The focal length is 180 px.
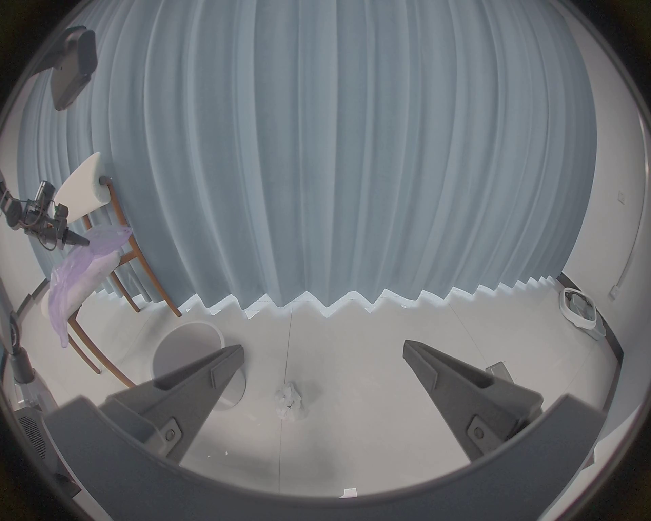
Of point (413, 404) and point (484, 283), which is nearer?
point (413, 404)

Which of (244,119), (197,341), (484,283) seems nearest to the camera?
(244,119)

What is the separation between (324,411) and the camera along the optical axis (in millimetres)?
415

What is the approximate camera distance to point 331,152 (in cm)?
42.3

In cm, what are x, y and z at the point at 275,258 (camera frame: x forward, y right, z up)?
(61.1, -17.7, 1.3)

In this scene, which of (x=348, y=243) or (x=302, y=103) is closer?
(x=302, y=103)

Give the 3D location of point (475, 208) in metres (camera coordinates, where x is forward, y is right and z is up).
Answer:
(0.513, 0.558, 0.200)

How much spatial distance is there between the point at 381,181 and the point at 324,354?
1.969 feet

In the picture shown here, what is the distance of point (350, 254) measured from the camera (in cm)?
66.6

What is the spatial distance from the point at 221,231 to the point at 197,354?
419 mm

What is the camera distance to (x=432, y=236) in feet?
1.910

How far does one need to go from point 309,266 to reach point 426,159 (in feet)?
1.895

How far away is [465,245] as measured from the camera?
59.6 cm

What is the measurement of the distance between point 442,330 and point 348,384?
0.428 m

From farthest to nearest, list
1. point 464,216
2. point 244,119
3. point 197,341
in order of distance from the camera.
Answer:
point 464,216, point 197,341, point 244,119

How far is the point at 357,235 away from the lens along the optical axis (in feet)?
2.047

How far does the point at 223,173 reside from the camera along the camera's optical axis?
1.559ft

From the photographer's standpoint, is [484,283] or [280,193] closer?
[280,193]

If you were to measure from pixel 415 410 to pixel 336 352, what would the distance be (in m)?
0.319

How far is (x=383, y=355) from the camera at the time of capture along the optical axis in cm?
55.2

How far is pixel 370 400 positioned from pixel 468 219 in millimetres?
709

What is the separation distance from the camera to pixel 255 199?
50.4cm

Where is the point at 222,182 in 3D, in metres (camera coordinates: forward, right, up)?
(0.485, -0.327, 0.253)
